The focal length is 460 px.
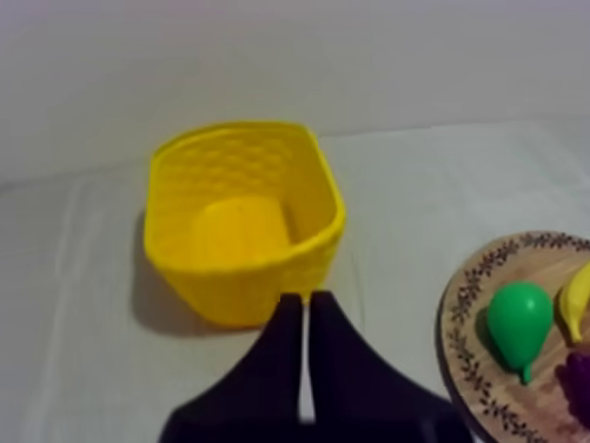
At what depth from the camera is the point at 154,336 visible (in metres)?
0.47

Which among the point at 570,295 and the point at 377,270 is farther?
the point at 377,270

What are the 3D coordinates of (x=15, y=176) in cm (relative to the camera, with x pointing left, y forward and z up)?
(48.3, 67.9, 7.9)

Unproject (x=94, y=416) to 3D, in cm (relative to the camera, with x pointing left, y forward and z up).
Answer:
(20.1, 39.4, -19.5)

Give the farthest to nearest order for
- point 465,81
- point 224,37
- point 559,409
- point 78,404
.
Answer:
point 465,81 > point 224,37 > point 78,404 > point 559,409

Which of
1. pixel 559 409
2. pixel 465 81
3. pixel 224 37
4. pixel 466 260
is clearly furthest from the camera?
pixel 465 81

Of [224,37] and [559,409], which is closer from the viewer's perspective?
[559,409]

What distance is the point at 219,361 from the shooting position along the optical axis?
443mm

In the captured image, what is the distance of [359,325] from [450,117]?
1.493ft

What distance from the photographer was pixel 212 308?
0.44m

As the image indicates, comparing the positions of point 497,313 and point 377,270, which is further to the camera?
point 377,270

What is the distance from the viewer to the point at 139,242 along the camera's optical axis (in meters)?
0.57

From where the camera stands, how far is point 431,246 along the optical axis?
0.55 meters

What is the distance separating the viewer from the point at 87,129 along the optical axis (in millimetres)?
660

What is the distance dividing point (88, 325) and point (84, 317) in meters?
0.02

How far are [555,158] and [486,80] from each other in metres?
0.18

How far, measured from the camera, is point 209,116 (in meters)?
0.68

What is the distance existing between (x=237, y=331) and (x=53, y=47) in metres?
0.49

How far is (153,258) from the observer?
0.40m

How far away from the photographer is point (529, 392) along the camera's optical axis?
385mm

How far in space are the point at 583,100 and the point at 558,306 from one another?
0.54m

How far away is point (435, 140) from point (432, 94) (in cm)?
7.8

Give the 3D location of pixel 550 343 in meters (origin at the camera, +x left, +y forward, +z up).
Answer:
(-0.277, 0.425, -0.132)
